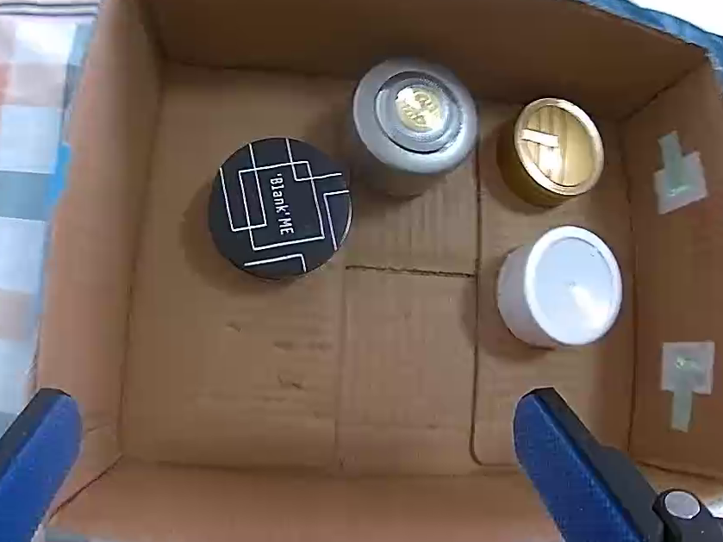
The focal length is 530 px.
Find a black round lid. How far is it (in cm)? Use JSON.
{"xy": [279, 198], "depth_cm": 26.9}
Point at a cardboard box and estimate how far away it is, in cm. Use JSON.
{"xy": [327, 415], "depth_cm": 27.7}
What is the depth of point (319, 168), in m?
0.276
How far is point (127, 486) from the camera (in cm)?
22.1
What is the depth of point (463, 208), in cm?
30.8
